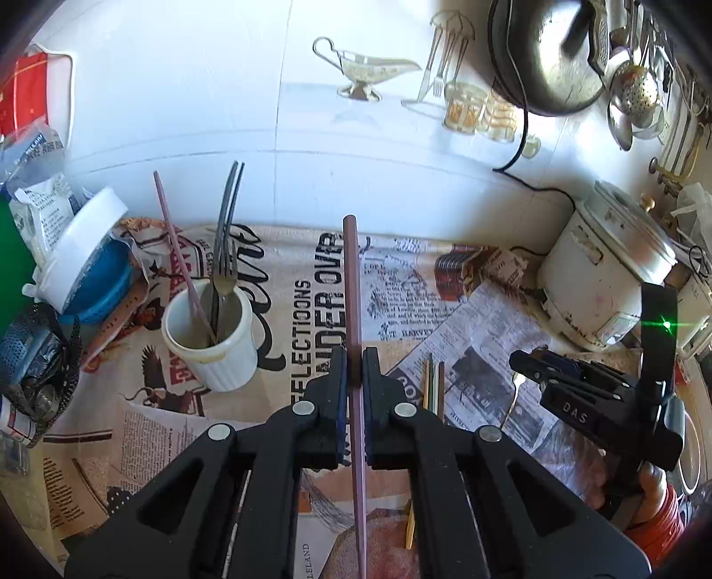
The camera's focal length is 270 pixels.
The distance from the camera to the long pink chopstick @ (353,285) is 14 cm.
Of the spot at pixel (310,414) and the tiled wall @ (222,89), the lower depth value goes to the spot at pixel (310,414).
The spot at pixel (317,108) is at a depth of 28 cm.
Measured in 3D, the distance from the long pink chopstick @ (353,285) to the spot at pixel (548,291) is 47 cm.
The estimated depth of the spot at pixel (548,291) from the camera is 43 cm.
